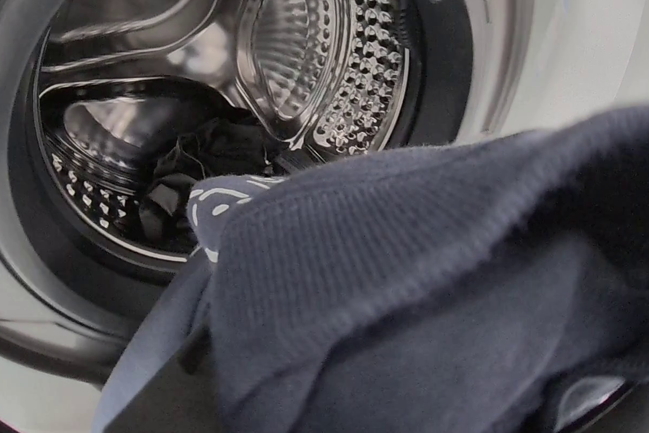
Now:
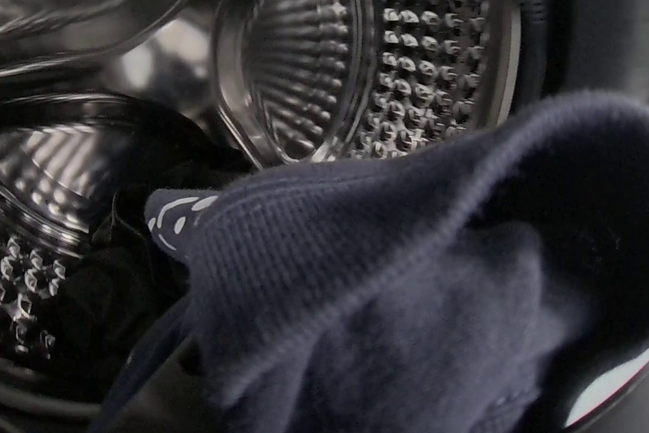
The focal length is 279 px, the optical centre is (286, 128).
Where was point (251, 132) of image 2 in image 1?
[257, 96]
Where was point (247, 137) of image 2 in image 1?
[254, 100]
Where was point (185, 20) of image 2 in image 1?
[212, 24]
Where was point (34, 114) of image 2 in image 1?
[101, 91]
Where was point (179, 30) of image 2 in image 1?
[208, 32]
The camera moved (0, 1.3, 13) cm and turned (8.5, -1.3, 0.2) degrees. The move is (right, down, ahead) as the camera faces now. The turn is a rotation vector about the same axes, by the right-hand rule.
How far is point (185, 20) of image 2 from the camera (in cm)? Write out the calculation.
Same point in image 1: (212, 24)
Lens distortion: too large to triangulate
Depth by eye ≈ 22.3 cm
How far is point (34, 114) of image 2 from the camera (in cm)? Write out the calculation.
Same point in image 1: (101, 91)
Lens distortion: too large to triangulate
Depth by eye ≈ 20.1 cm
